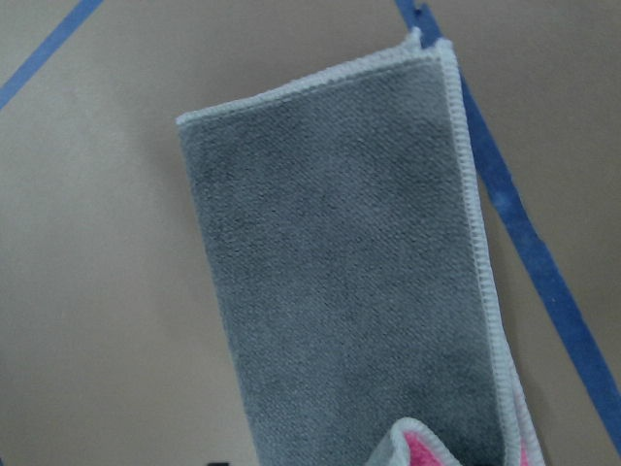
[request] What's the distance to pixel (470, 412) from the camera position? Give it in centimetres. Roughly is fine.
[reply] about 18 cm
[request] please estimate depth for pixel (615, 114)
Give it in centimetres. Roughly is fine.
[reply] about 15 cm
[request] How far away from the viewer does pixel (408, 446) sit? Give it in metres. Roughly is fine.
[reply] about 0.17 m
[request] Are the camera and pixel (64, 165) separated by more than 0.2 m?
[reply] yes
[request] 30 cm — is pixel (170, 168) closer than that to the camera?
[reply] yes
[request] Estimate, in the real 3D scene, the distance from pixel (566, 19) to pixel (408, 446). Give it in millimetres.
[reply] about 162 mm
